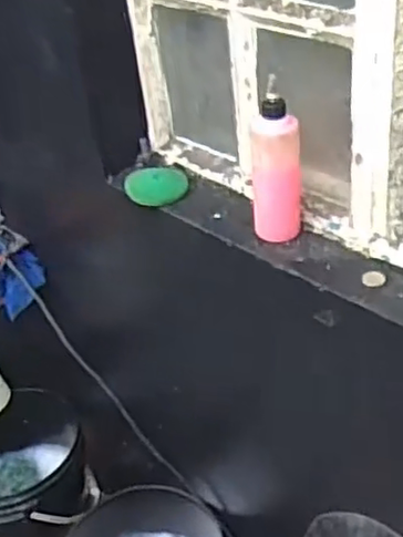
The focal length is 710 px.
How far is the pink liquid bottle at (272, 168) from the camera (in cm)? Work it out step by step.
Edges: (272, 73), (278, 243)
True span ≈ 18.7 cm
Span in the image = √((278 − 272)² + (243 − 73)²) = 170 px
Distance from the camera = focal length × true span ÷ span in the image = 710 × 18.7 ÷ 170 = 78.1 cm
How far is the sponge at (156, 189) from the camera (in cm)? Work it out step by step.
Edges: (123, 187), (189, 187)
True span ≈ 8.7 cm
Span in the image = 189 − 123 = 66 px
Distance from the camera = focal length × true span ÷ span in the image = 710 × 8.7 ÷ 66 = 93.6 cm
